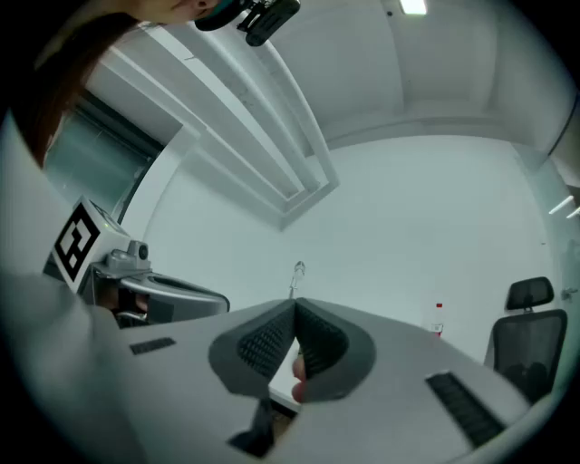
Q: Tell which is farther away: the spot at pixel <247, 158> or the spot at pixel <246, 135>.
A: the spot at pixel <247, 158>
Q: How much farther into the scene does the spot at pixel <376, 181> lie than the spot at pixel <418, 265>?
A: about 12.8 inches
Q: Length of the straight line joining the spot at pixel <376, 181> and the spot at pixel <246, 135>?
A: about 40.8 inches
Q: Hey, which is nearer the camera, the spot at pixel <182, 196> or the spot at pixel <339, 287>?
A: the spot at pixel <182, 196>
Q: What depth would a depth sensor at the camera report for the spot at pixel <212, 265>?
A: about 27.8 inches
